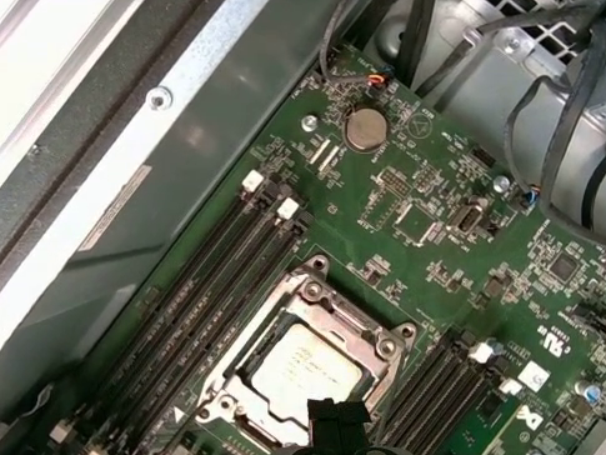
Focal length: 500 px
> Report the point-to-point distance between the surface at (531,308) and the surface at (316,349). No need to be exact.
11 cm.
> What's the distance to the cpu near (311,363) from the camera position? No need to be exact.
24 cm.
> Estimate how far from the lens the surface at (96,350) is. No need to be exact.
24 cm.
> Estimate how far from the lens the surface at (49,121) is. No need to be exact.
9 cm.
> How far back from the lens is the surface at (531,308)? No need to be exact.
25 cm.
> Tell me how far it is between the surface at (235,358) and the cpu near (311,363). No need to be exact.
4 cm.
> From the camera's point of view, is the surface at (480,30) more than 57 cm away?
No.
